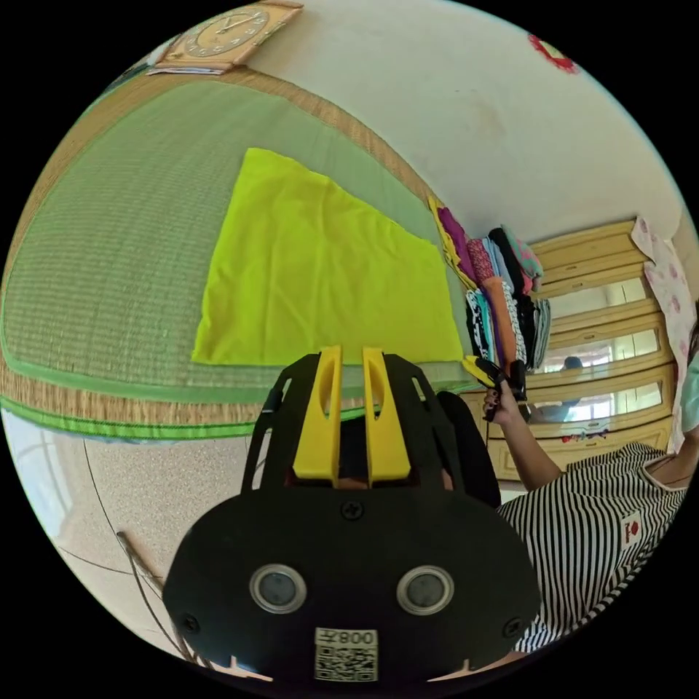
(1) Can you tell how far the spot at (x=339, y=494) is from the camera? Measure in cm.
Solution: Approximately 5.1 centimetres.
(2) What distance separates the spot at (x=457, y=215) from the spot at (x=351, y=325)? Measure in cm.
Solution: Estimated: 127.9 centimetres.
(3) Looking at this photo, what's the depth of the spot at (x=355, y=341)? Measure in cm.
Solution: I'd estimate 30.5 centimetres.
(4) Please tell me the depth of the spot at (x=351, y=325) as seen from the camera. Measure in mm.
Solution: Maybe 305 millimetres.
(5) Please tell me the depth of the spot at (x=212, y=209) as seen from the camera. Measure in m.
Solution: Around 0.185 metres.
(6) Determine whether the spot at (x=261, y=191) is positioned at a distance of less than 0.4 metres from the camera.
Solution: yes
